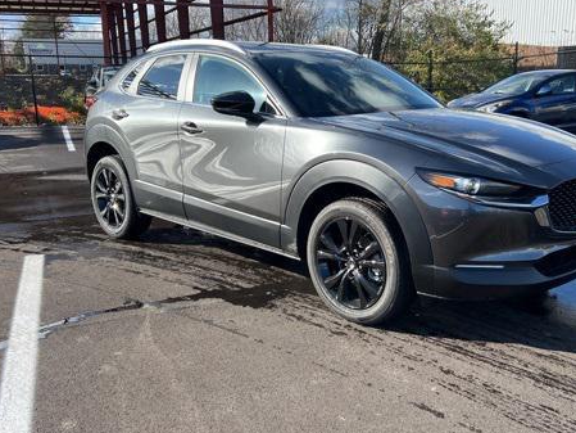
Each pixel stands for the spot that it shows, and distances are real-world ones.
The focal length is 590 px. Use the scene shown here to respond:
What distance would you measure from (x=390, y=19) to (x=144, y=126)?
2074cm

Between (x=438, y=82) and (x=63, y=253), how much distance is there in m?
17.5

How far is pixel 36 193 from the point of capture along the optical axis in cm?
799

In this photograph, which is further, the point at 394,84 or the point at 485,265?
the point at 394,84

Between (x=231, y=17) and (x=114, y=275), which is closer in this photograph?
(x=114, y=275)

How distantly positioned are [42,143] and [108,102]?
8099 millimetres

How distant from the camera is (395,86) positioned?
188 inches

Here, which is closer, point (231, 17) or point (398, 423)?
point (398, 423)

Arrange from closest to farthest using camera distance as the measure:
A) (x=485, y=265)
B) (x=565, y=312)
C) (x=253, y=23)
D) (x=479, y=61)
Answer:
1. (x=485, y=265)
2. (x=565, y=312)
3. (x=479, y=61)
4. (x=253, y=23)

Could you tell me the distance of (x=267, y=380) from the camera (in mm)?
3009

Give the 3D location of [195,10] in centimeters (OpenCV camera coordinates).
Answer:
(-629, -1406, 4111)

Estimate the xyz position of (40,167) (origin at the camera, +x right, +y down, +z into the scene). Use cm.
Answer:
(-404, -80, 999)

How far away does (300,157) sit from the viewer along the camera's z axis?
374 centimetres

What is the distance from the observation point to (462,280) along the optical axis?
313cm

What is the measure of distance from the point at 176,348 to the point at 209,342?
0.19 meters

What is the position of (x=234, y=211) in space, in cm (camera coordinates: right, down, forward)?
(-38, -4, 427)

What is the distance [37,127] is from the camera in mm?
15767

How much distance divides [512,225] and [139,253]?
3.29 metres

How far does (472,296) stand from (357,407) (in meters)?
0.93

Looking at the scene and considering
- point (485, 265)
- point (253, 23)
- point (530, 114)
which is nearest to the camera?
point (485, 265)

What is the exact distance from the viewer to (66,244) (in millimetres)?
5567

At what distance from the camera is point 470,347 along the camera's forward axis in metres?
3.30

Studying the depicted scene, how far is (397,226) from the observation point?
133 inches
